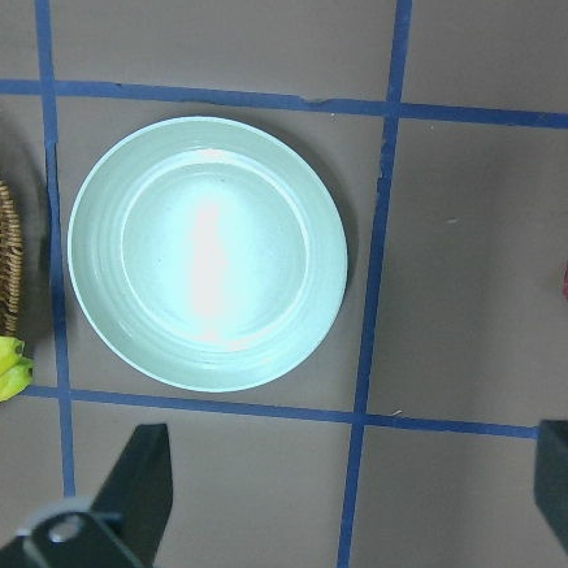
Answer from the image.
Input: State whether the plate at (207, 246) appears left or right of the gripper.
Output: left
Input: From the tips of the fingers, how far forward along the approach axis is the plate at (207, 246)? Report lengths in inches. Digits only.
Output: 11.2
